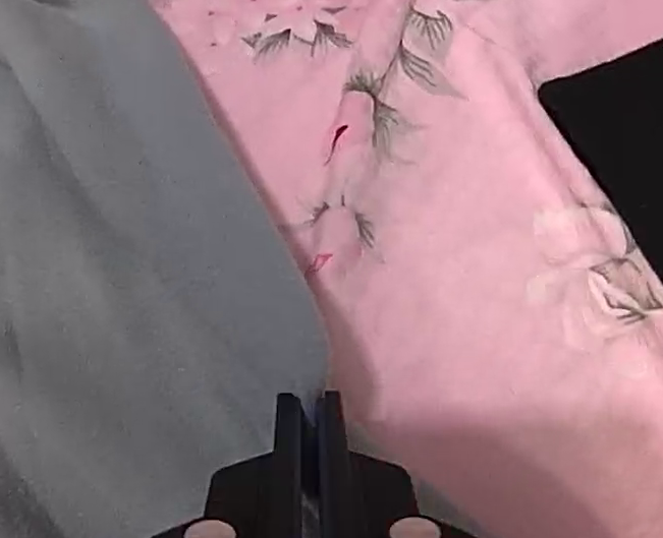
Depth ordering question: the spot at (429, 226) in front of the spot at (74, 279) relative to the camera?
No.
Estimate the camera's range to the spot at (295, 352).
14.9 centimetres.
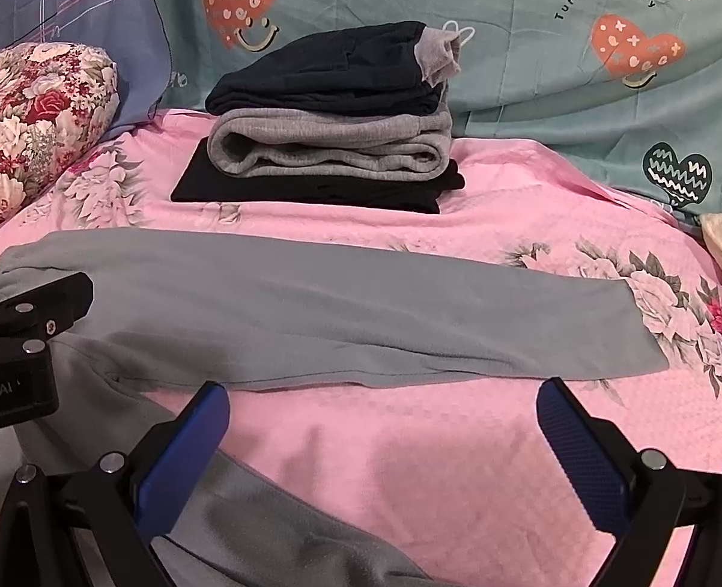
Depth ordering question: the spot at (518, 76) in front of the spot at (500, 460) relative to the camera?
No.
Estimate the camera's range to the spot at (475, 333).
25.0 centimetres.
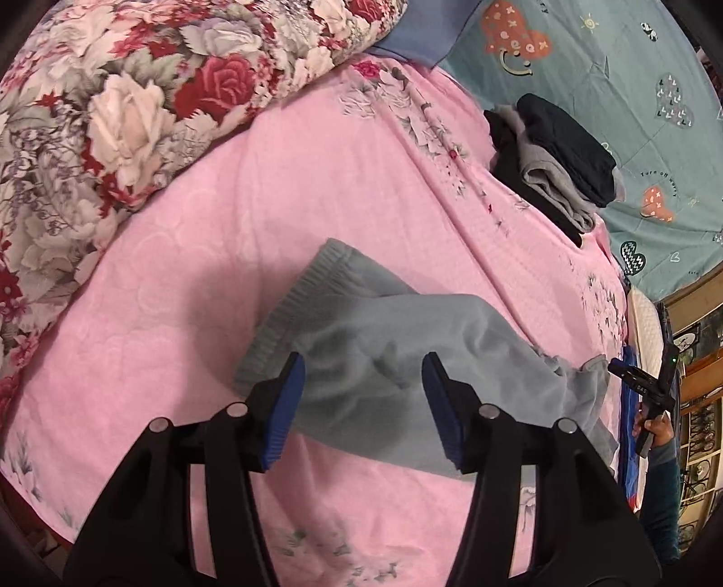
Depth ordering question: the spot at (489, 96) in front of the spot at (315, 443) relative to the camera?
No.
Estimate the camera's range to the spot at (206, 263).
16.3 centimetres.
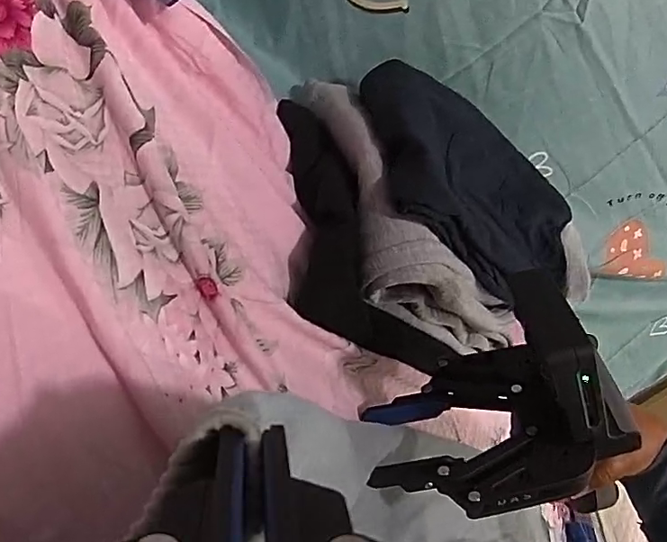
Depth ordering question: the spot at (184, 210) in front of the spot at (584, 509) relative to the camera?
Yes.
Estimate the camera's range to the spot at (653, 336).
96.0 centimetres.
